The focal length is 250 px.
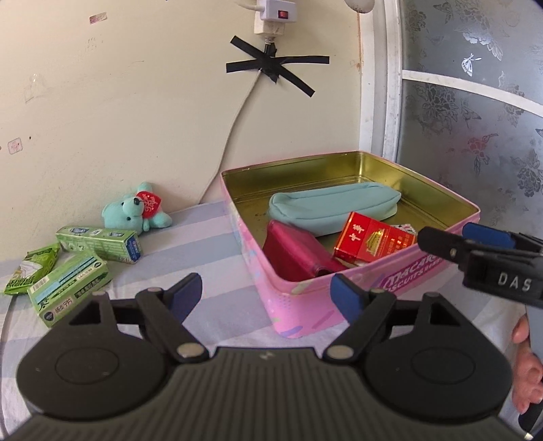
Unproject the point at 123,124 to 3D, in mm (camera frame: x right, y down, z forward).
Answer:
(-236, -157, 356)

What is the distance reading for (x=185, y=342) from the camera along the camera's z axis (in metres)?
0.06

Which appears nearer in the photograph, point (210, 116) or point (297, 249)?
point (297, 249)

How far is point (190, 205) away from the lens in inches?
18.85

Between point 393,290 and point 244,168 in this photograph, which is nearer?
point 393,290

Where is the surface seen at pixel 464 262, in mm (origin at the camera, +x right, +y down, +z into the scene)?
(124, 27, 119)

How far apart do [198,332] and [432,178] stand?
22.10 inches

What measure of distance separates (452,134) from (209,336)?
0.56 m

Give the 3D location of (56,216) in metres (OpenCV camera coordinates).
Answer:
(-0.389, -0.004, 0.355)

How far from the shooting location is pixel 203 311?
0.25 m

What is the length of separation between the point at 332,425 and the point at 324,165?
1.600 ft

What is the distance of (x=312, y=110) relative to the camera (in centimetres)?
50.4

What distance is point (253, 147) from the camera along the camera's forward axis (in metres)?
0.48

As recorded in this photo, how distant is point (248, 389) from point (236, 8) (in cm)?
51.0

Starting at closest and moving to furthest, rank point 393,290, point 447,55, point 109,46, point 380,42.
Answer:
1. point 393,290
2. point 109,46
3. point 447,55
4. point 380,42

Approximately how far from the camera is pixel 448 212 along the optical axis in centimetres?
31.4

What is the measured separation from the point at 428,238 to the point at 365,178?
1.241 feet

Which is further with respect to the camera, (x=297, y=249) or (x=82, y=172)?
(x=82, y=172)

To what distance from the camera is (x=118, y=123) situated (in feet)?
1.15

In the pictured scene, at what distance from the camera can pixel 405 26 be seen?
0.38 meters

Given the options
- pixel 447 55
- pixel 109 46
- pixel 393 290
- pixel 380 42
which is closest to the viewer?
pixel 393 290

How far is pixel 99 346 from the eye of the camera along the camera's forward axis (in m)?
0.05

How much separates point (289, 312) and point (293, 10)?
1.488ft
